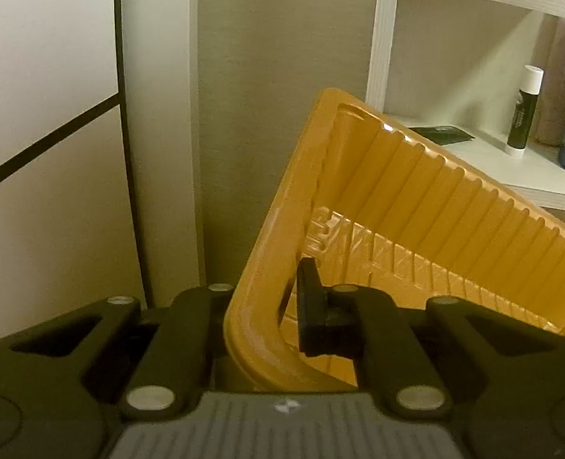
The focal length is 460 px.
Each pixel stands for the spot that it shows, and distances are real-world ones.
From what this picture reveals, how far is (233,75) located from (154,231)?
0.175m

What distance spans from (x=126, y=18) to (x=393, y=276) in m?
0.291

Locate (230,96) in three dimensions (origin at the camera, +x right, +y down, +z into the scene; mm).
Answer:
(-49, -121, 405)

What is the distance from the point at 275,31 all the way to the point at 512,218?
9.60 inches

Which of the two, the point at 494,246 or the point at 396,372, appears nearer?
the point at 396,372

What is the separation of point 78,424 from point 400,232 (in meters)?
0.249

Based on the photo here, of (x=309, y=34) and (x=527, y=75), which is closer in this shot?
(x=527, y=75)

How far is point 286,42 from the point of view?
0.365 m

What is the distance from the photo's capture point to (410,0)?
31.4cm

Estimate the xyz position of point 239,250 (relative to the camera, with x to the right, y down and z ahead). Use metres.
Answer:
(-0.047, 0.024, 0.508)

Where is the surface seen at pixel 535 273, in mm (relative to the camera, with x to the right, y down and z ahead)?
(173, 36, 281)

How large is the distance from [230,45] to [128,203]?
174 mm

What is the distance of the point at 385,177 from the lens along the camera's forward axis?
267 mm

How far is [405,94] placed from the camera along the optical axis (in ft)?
1.182

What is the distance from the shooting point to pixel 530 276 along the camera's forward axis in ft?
0.927

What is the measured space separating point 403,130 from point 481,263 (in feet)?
0.344

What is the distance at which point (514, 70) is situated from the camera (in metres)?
0.326

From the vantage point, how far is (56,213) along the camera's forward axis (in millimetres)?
316

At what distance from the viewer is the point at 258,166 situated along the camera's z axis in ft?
1.454

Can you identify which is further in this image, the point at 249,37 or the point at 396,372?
the point at 249,37

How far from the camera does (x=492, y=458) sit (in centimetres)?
4.9

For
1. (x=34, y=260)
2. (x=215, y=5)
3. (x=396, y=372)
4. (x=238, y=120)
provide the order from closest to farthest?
1. (x=396, y=372)
2. (x=34, y=260)
3. (x=215, y=5)
4. (x=238, y=120)

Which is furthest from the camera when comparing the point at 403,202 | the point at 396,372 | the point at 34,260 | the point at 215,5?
the point at 215,5
